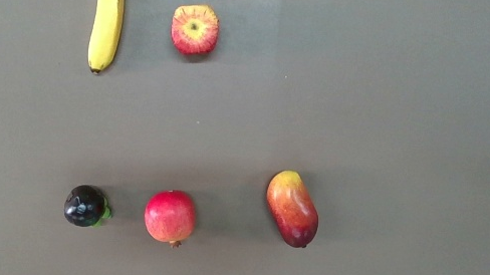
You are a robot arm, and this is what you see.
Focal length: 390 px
Suppose the frame gets spun around a half turn. Would the banana then be to the right or left of the red-yellow fruit seen at <292, 209>?
Answer:
right
If the banana were pushed directly away from the centre of the photo, which way would it move in the image, left or right?
Answer:
left
From the camera's view, would pushing the red-yellow fruit seen at <292, 209> on its right side make it slide toward the apple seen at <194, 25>?
Answer:
yes
If a level laser beam moves downward across the image from its top, which of the banana or the red fruit seen at <170, 213> does it cross first?
Answer:
the banana
